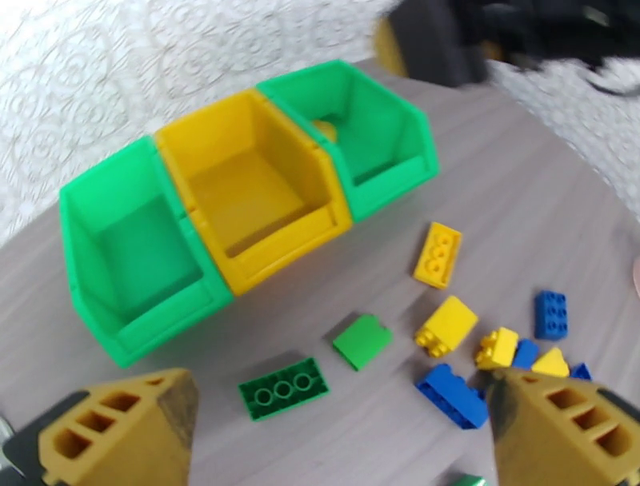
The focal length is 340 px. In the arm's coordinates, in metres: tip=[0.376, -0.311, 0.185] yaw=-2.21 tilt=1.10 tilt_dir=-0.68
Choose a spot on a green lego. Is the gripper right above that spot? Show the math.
Green lego: pixel (283, 390)
Spot straight below the gripper: (319, 421)
Gap right in the picture ≈ -0.028 m
Gap up in the picture ≈ 0.023 m
Picture right, in the arm's axes = (cos(yaw), sin(yaw)) = (cos(-2.21), sin(-2.21)) = (-0.597, -0.803)
Picture up, in the arm's axes = (-sin(yaw), cos(yaw)) = (0.803, -0.597)
Move = gap right * picture right + gap up * picture up = -0.028 * (-0.597, -0.803) + 0.023 * (0.803, -0.597) = (0.035, 0.009) m
Target = tip + move = (0.376, -0.311) + (0.035, 0.009) = (0.411, -0.302) m
Distance to move = sqrt(0.035^2 + 0.009^2) = 0.036 m
Lined up (within 0.02 m)? 0.036 >= 0.02, so no
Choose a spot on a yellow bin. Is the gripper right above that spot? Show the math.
Yellow bin: pixel (258, 186)
Spot straight below the gripper: (319, 421)
Gap right in the picture ≈ -0.070 m
Gap up in the picture ≈ 0.230 m
Picture right, in the arm's axes = (cos(yaw), sin(yaw)) = (cos(-2.21), sin(-2.21)) = (-0.597, -0.803)
Picture up, in the arm's axes = (-sin(yaw), cos(yaw)) = (0.803, -0.597)
Move = gap right * picture right + gap up * picture up = -0.070 * (-0.597, -0.803) + 0.230 * (0.803, -0.597) = (0.226, -0.081) m
Target = tip + move = (0.376, -0.311) + (0.226, -0.081) = (0.602, -0.392) m
Distance to move = sqrt(0.226^2 + (-0.081)^2) = 0.240 m
Lined up (within 0.02 m)? 0.240 >= 0.02, so no
